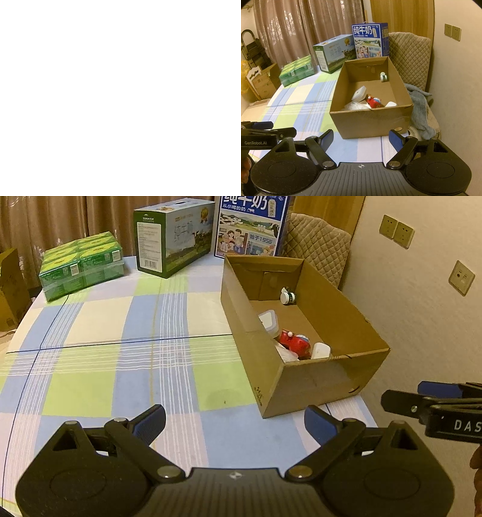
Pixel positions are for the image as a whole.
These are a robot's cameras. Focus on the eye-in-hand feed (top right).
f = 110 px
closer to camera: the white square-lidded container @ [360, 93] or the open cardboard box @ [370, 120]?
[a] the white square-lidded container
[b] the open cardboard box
[b]
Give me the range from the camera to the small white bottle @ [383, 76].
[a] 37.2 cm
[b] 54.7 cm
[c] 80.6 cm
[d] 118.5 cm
[b]
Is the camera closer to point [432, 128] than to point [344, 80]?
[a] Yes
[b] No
[b]
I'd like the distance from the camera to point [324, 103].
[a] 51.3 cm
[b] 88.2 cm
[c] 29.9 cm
[a]
